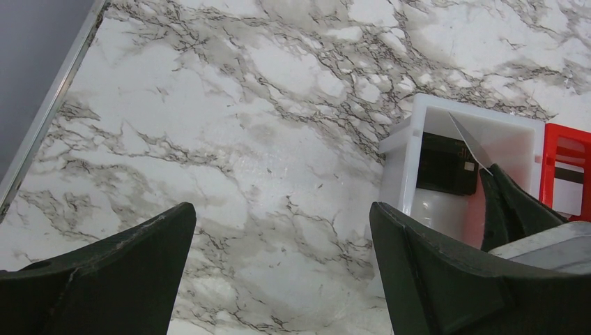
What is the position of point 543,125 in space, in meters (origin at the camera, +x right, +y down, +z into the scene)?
(0.214, -0.039, 0.261)

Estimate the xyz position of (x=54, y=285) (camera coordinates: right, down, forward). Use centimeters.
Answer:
(-5.0, 2.3, 6.1)

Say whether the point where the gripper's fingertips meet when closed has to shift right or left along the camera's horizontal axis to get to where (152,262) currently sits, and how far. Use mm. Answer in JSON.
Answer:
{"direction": "left", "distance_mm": 43}

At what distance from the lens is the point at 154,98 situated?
1.016ft

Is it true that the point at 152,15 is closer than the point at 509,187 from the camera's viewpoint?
No

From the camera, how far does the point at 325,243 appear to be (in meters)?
0.310

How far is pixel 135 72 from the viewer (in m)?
0.311

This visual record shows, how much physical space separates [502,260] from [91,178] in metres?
0.337

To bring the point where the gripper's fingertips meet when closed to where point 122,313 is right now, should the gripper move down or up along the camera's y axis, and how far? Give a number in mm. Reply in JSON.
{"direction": "down", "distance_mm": 22}

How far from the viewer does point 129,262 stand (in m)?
0.088

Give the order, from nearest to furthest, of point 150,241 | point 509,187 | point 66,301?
1. point 66,301
2. point 150,241
3. point 509,187

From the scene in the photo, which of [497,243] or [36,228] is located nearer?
[497,243]

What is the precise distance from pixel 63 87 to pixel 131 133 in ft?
0.284

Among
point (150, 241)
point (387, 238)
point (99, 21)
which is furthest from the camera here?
point (99, 21)

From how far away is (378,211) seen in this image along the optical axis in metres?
0.135

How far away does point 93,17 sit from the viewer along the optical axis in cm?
32.0

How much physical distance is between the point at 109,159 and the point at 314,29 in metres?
0.255

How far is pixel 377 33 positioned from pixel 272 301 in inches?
12.30

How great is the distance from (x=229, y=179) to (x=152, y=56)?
0.154 meters

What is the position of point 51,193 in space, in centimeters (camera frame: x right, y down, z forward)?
(-24.0, 2.2, 29.0)

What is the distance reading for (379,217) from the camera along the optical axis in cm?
13.3

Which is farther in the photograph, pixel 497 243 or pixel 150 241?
pixel 497 243

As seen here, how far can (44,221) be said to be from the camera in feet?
0.941

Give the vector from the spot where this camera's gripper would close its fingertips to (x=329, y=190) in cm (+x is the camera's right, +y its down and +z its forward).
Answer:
(4.0, 0.2, 16.8)

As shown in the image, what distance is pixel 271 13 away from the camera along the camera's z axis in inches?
13.09

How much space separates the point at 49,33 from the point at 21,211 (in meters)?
0.180

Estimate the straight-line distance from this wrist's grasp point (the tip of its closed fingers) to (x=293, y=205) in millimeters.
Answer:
163
